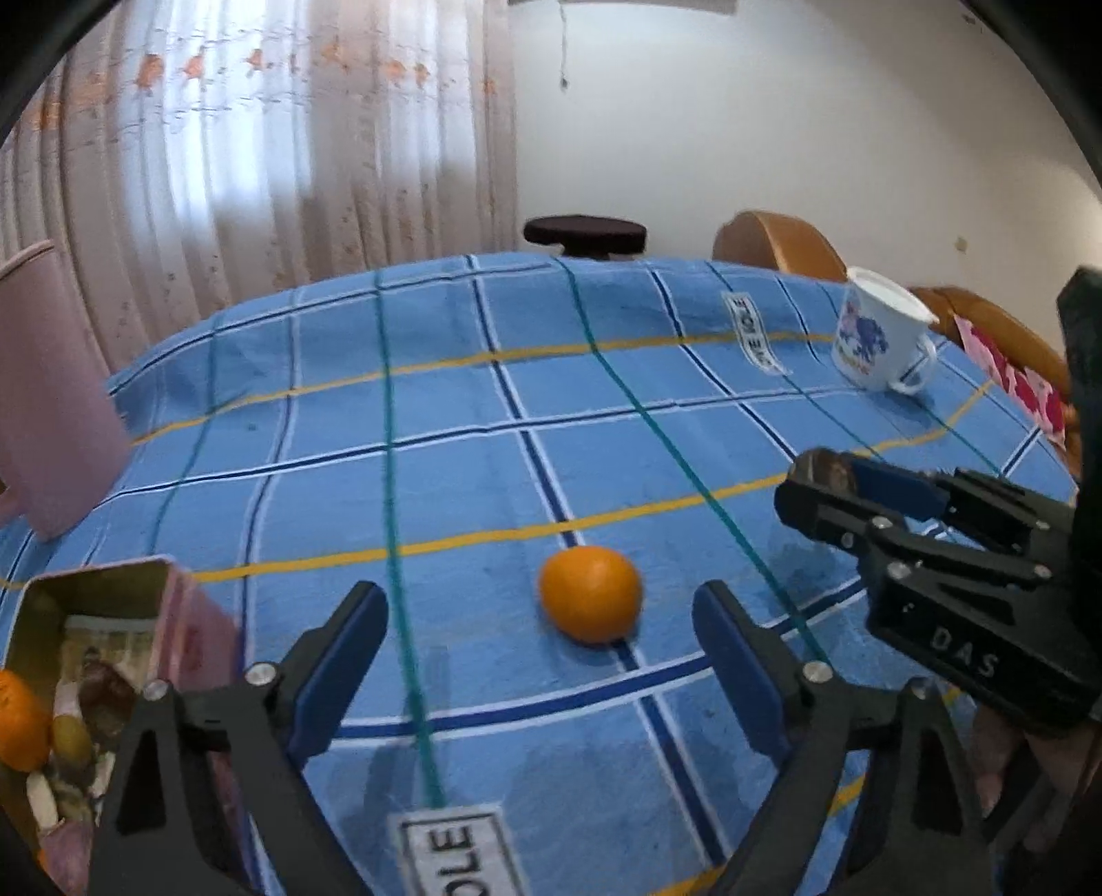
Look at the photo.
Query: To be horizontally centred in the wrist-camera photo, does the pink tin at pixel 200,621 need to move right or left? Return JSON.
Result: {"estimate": "right"}
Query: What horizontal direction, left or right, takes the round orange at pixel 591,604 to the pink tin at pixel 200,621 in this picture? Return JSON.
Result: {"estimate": "left"}
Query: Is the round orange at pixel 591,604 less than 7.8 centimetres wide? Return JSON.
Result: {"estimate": true}
